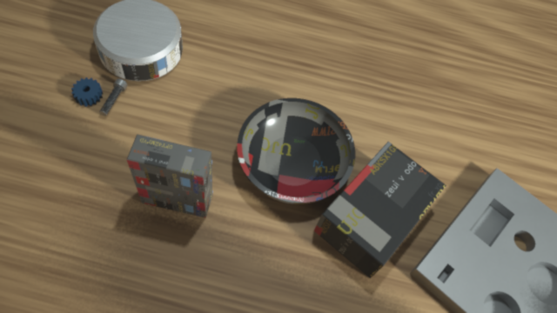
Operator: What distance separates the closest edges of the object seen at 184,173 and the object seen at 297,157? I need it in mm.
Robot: approximately 29 mm
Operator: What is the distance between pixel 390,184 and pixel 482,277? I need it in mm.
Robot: approximately 112 mm
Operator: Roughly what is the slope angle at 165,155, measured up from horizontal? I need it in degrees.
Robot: approximately 0 degrees
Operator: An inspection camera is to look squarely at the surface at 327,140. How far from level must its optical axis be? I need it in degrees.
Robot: approximately 53 degrees
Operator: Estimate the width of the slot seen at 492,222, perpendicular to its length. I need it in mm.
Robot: approximately 23 mm
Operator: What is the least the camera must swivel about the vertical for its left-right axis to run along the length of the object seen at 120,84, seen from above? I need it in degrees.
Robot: approximately 72 degrees
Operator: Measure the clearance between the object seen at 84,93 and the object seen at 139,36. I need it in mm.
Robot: approximately 18 mm
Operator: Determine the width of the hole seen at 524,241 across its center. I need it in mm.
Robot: approximately 20 mm
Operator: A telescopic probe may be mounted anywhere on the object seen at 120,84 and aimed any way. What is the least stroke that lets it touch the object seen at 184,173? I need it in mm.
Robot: approximately 80 mm
